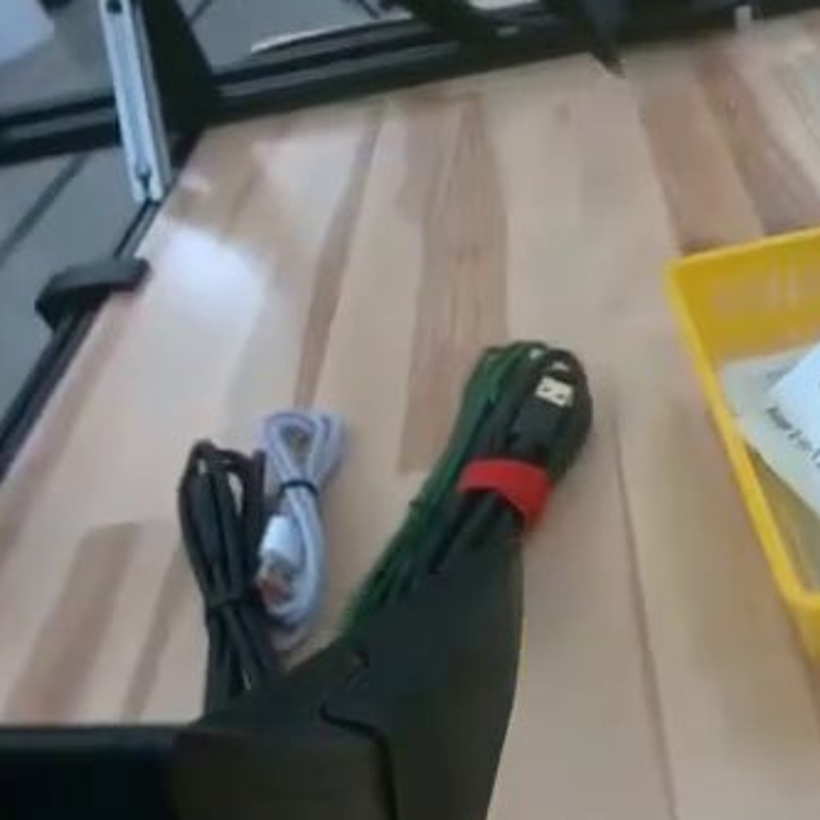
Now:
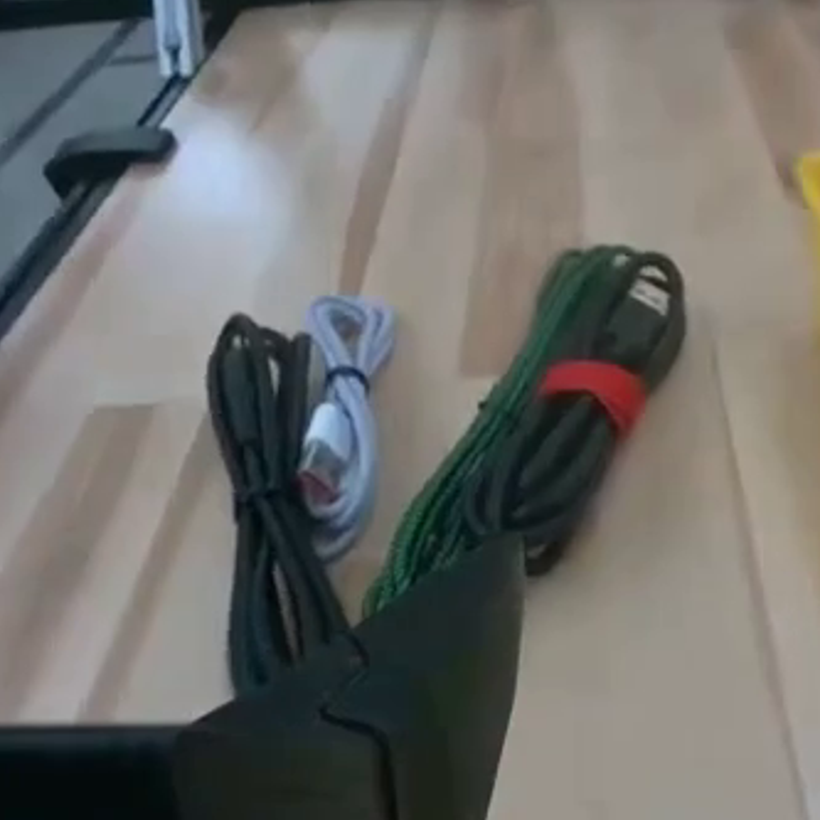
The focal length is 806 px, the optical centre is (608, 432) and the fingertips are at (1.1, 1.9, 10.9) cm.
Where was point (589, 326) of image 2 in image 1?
[501, 424]
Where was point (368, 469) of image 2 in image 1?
[315, 570]
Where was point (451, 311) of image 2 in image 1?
[393, 410]
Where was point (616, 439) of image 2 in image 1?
[522, 530]
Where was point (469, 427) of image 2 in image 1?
[401, 524]
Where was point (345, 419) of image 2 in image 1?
[295, 528]
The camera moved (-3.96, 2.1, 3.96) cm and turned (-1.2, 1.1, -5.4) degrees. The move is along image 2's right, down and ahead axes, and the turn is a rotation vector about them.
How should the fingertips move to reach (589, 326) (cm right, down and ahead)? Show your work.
In image 1: (501, 424)
Lens distortion: small
With the camera's turn undone = (501, 424) rotated by (1.2, -1.1, 5.4) degrees = (487, 396)
Parallax in x = 487 - 589 = -102 px
Pixels from centre = 487 - 608 = -121 px
Depth = (focal length * move right - pixels from centre * move ahead) / parallax = (806 * (-3.96) - (-121) * 3.96) / (-102) = (-3191.76 - (-479.16)) / (-102) = -2712.6 / (-102) = 26.6 cm
Right of the camera = (x - centre x) * depth / focal length = (589 - 608) * 26.6 / 806 = -0.6 cm
Down from the camera = (y - centre y) * depth / focal length = (326 - 432) * 26.6 / 806 = -3.5 cm
From the fingertips = (right, down, depth) - fingertips = (-0.6, -3.5, 26.6) - (1.1, 1.9, 10.9) = (-1.7, -5.4, 15.7) cm
Between the fingers? no
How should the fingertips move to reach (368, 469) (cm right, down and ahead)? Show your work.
In image 1: (315, 570)
Lens distortion: small
With the camera's turn undone = (315, 570) rotated by (1.2, -1.1, 5.4) degrees = (287, 525)
Parallax in x = 287 - 368 = -81 px
Pixels from centre = 287 - 608 = -321 px
Depth = (focal length * move right - pixels from centre * move ahead) / parallax = (806 * (-3.96) - (-321) * 3.96) / (-81) = (-3191.76 - (-1271.16)) / (-81) = -1920.6 / (-81) = 23.7 cm
Right of the camera = (x - centre x) * depth / focal length = (368 - 608) * 23.7 / 806 = -7.1 cm
Down from the camera = (y - centre y) * depth / focal length = (469 - 432) * 23.7 / 806 = 1.1 cm
From the fingertips = (right, down, depth) - fingertips = (-7.1, 1.1, 23.7) - (1.1, 1.9, 10.9) = (-8.2, -0.8, 12.8) cm
Between the fingers? no
